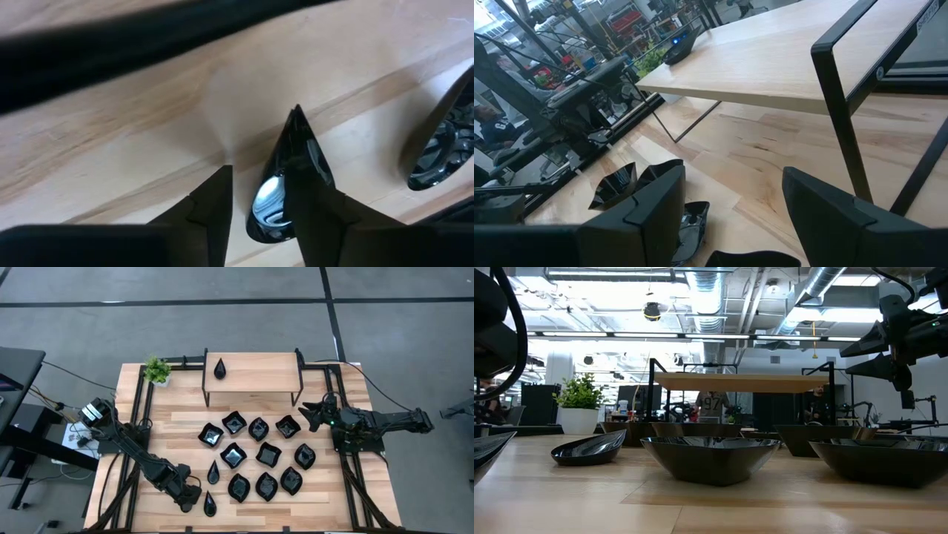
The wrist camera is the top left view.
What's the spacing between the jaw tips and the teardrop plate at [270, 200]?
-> 0.5 in
